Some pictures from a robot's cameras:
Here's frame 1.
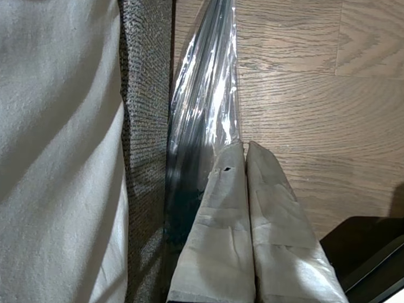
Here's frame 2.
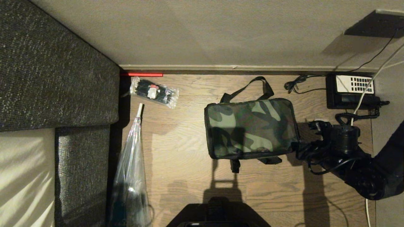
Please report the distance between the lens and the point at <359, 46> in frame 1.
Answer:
About 57.1 centimeters
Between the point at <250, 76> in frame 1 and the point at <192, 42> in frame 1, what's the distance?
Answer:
About 10.9 centimeters
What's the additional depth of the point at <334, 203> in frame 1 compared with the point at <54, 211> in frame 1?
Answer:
About 42.7 centimeters
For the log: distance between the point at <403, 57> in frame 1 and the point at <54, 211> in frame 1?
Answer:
About 59.3 centimeters
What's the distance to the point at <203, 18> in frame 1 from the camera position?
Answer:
About 56.7 centimeters
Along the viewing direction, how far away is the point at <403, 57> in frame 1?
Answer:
About 56.8 centimeters
